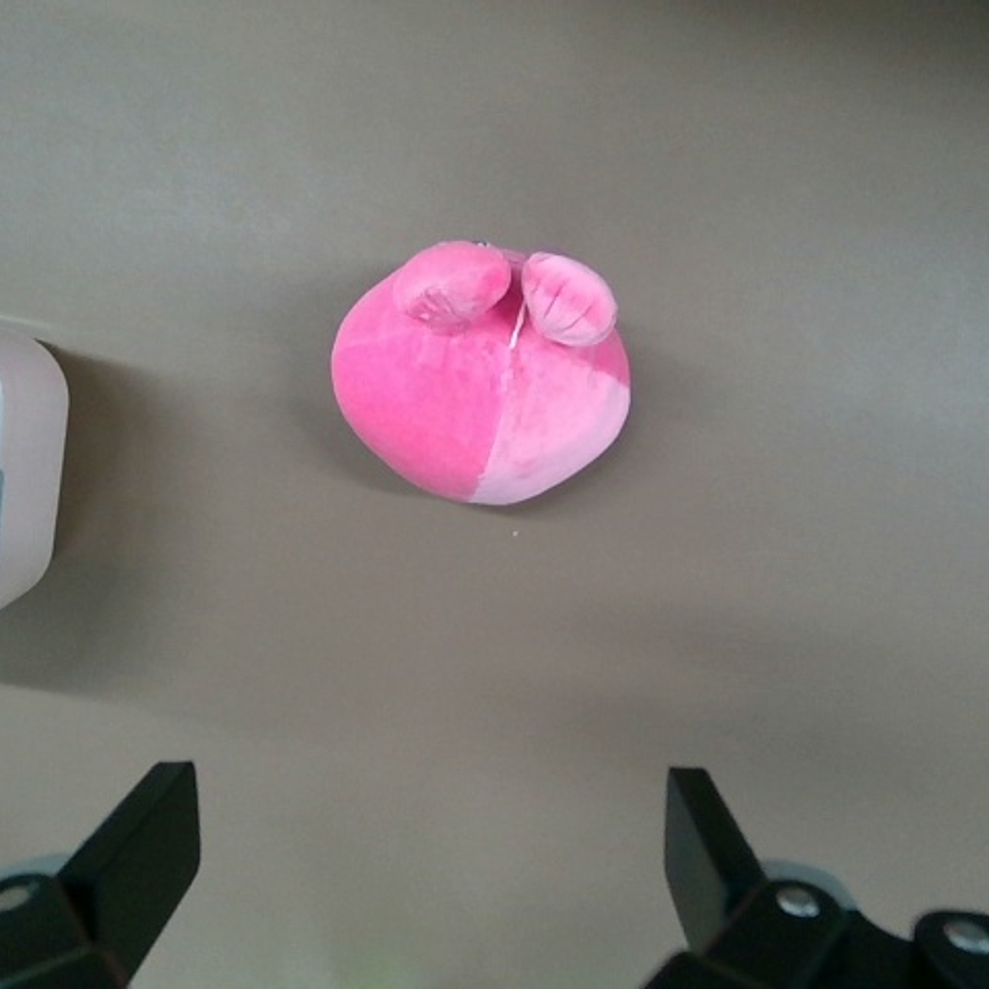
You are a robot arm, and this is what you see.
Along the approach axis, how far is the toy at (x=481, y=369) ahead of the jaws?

289 millimeters ahead.

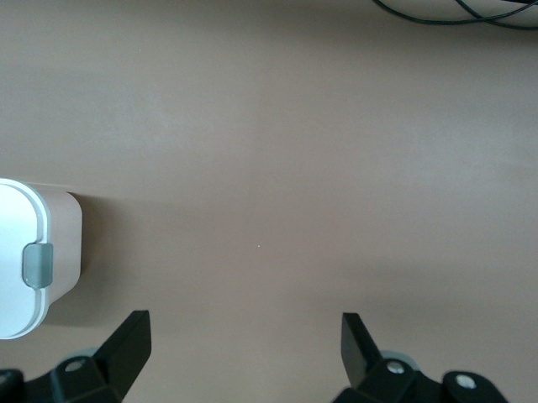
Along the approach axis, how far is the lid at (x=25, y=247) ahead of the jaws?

294 millimeters ahead.

